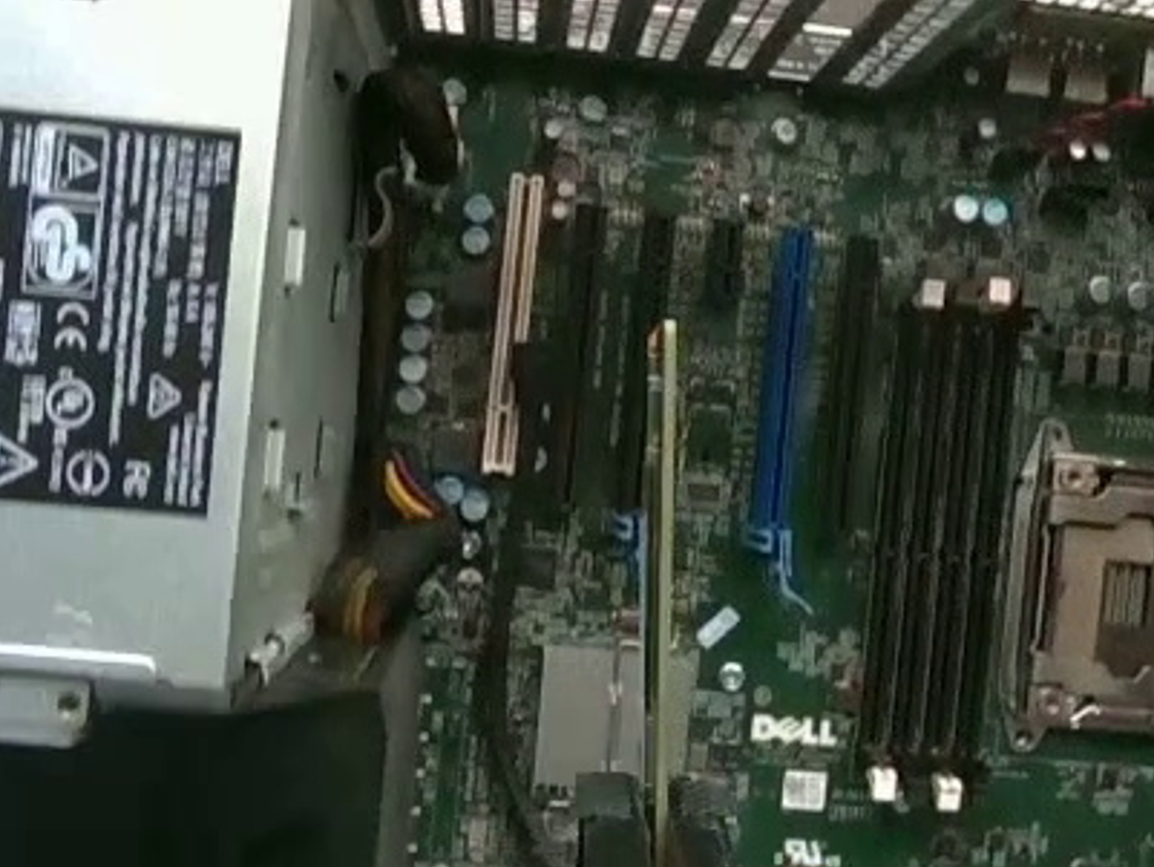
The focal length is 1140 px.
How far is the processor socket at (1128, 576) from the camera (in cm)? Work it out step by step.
True size ≈ 8.3 cm
Edges: (1116, 729), (1138, 462)
Size in pixels = √((1138 - 1116)² + (729 - 462)²) = 268 px
Depth = focal length · true size / size in pixels = 1140 · 8.3 / 268 = 35.3 cm
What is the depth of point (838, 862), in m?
0.348
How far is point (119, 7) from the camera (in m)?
0.188
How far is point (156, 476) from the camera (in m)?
0.188
